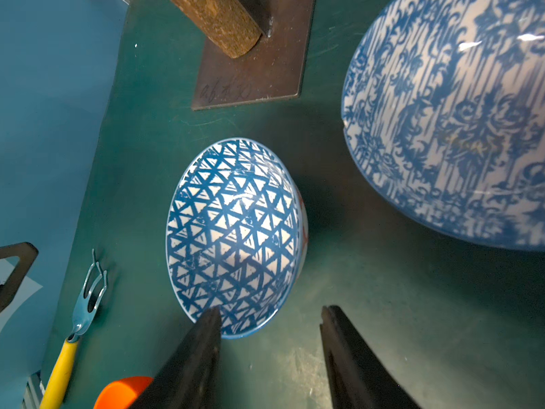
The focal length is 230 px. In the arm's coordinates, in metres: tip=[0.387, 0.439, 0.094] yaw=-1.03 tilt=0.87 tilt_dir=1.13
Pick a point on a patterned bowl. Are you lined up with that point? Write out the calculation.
Patterned bowl: at (237, 230)
Going straight down, the gripper lands at: (336, 299)
Gap right in the image ≈ -0.073 m
Gap up in the image ≈ 0.046 m
Image right, in the arm's axes = (cos(yaw), sin(yaw)) = (cos(-1.03), sin(-1.03)) = (0.515, -0.857)
Image up, in the arm's axes = (-sin(yaw), cos(yaw)) = (0.857, 0.515)
Move = gap right × image right + gap up × image up = -0.073 × (0.515, -0.857) + 0.046 × (0.857, 0.515) = (0.002, 0.086) m
Target = tip + move = (0.387, 0.439) + (0.002, 0.086) = (0.389, 0.525) m
Length of the move = √(0.002² + 0.086²) = 0.086 m
Lined up (within 0.02 m)? 0.086 ≥ 0.02, so no
